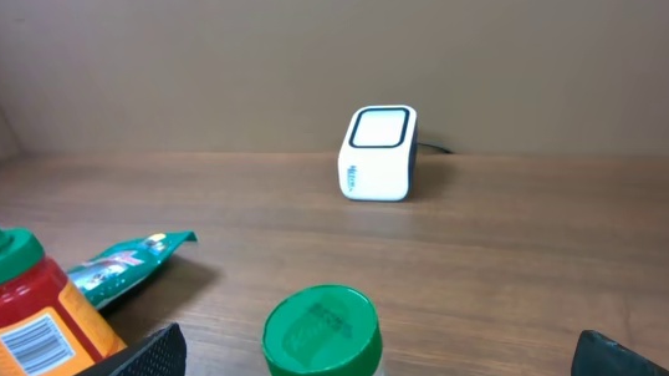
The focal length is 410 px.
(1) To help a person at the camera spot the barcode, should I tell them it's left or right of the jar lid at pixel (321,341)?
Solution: left
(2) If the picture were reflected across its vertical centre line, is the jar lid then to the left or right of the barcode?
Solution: left
